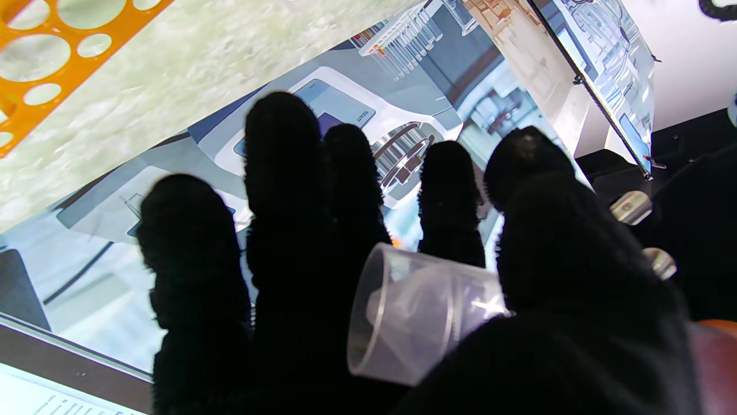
Distance between the surface at x=295, y=90 and the surface at x=186, y=21 please
I need it in cm. Just the number. Answer: 48.0
how far away is the surface at x=295, y=90 from the camera in this shot
I need it in cm. Just the number. Answer: 73.4
What is the depth value of the surface at x=380, y=131 in cm? Just the number. Answer: 83.2
